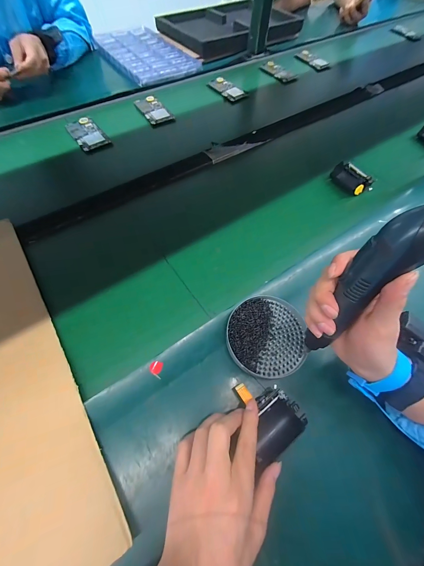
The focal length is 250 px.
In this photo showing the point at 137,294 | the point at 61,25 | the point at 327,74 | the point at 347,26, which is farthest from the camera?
the point at 327,74

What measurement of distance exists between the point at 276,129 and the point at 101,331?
2.064 ft

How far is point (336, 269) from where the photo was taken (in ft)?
0.773

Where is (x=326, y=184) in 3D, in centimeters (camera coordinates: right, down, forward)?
(24.5, -21.1, 53.2)

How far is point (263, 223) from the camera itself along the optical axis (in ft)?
1.687

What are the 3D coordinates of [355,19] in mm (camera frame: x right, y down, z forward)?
(560, -1025, 969)

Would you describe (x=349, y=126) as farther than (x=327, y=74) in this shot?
No

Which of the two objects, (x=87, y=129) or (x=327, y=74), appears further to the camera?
(x=327, y=74)

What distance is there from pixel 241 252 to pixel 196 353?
222 millimetres

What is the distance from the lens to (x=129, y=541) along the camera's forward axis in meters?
0.248

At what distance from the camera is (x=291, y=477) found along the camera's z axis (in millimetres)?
321

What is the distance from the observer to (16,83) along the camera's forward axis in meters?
0.705

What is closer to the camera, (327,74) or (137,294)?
(137,294)

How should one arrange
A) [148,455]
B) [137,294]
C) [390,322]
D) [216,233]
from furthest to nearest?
1. [216,233]
2. [137,294]
3. [148,455]
4. [390,322]

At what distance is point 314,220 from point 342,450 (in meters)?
0.398

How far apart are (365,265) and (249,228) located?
12.48 inches

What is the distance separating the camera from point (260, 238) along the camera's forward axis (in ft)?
1.645

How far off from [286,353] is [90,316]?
30.0cm

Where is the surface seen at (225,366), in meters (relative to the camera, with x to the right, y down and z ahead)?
(0.019, 0.116, 0.346)

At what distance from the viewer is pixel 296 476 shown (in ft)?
1.055

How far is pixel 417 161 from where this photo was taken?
61.9 centimetres

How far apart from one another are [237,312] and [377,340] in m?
0.173

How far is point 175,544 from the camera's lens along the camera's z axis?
227mm
